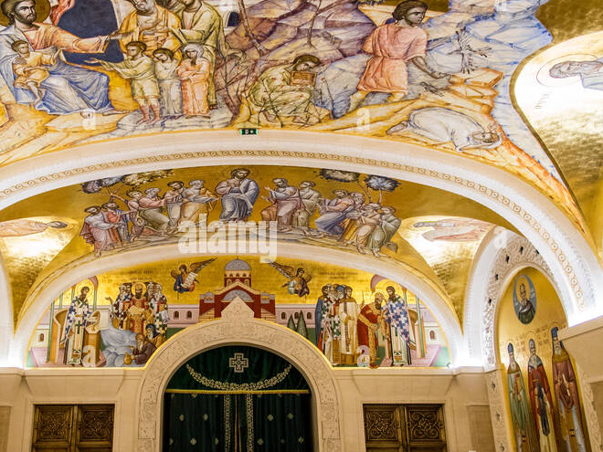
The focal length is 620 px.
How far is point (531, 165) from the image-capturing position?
686cm

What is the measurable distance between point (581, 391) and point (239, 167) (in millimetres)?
4739

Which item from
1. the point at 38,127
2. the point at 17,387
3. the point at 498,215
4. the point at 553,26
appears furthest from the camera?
the point at 17,387

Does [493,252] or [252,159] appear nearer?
[252,159]

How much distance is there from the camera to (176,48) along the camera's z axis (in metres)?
5.24

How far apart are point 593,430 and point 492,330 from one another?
2.81m

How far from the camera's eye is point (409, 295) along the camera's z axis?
1080 cm

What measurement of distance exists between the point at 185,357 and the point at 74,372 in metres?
1.82

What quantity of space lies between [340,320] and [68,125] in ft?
19.3

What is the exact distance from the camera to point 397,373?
33.4 feet

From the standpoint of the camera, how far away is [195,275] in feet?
33.9

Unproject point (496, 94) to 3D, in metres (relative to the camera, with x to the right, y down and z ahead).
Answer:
(1.73, -1.17, 6.00)

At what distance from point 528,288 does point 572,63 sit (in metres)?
3.94

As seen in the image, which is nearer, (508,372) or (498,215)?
(498,215)

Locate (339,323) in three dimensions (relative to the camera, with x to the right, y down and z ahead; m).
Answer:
(0.61, 1.67, 10.47)

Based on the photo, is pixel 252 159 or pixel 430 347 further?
pixel 430 347

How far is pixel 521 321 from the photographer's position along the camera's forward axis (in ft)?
29.2

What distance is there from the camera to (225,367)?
1007 cm

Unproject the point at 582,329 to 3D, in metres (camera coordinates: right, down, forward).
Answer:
(2.88, 1.09, 6.73)

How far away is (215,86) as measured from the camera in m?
5.87

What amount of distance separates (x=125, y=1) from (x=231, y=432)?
7199mm

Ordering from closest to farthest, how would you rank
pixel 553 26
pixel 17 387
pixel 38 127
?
pixel 553 26, pixel 38 127, pixel 17 387

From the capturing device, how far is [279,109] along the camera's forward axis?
6.38 m
